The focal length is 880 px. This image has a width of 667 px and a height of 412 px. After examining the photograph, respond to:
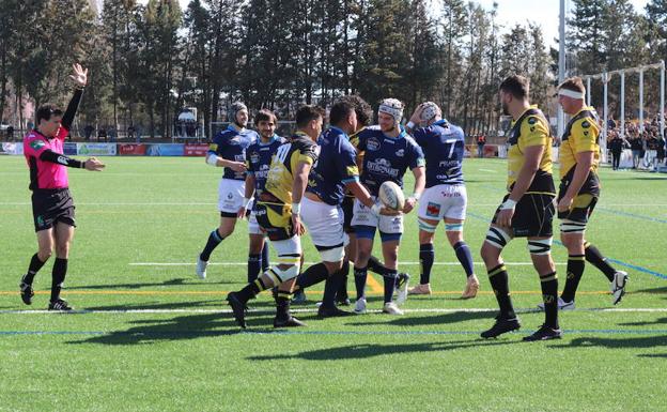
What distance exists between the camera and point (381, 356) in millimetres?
6680

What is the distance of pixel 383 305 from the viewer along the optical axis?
8969 millimetres

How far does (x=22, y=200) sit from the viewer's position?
2230 cm

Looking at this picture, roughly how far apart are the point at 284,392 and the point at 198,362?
1.04 meters

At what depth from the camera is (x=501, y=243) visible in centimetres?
732

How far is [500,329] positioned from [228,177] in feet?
16.1

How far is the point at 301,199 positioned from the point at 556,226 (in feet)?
33.4

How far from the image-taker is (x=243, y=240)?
589 inches

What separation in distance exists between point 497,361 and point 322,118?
290cm

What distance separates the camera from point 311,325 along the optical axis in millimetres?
7941

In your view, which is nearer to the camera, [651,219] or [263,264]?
[263,264]

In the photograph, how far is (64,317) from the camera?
820cm

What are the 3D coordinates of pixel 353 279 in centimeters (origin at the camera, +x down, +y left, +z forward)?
(91, -24, 1080)

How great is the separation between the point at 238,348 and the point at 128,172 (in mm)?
31466

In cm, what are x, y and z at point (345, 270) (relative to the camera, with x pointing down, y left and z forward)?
(64, -12, 884)

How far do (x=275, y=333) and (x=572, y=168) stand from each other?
11.0ft

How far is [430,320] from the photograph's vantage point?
26.9 feet

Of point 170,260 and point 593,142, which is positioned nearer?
point 593,142

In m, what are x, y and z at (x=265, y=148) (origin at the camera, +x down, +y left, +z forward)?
(-0.64, 0.75, 9.75)

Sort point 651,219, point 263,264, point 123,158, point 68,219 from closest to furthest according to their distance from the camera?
1. point 68,219
2. point 263,264
3. point 651,219
4. point 123,158

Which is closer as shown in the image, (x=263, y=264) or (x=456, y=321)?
(x=456, y=321)

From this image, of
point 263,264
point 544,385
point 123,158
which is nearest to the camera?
point 544,385

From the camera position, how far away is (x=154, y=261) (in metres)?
12.3
